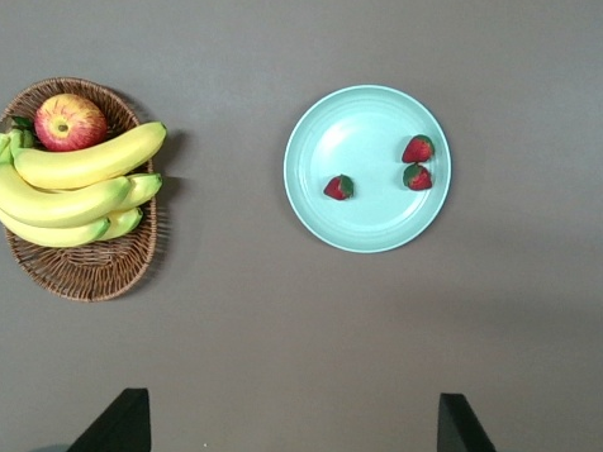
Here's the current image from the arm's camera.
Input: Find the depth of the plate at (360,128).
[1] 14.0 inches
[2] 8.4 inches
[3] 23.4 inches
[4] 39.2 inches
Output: [3] 23.4 inches
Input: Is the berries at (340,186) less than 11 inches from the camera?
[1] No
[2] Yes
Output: [1] No
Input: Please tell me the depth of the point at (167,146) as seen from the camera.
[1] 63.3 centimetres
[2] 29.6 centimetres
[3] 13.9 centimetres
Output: [1] 63.3 centimetres
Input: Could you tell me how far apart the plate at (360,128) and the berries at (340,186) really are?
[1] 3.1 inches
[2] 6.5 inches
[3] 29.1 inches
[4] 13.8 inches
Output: [1] 3.1 inches
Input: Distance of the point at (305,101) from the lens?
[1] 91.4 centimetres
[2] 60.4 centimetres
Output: [2] 60.4 centimetres
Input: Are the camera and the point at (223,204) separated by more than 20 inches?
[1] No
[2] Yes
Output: [2] Yes
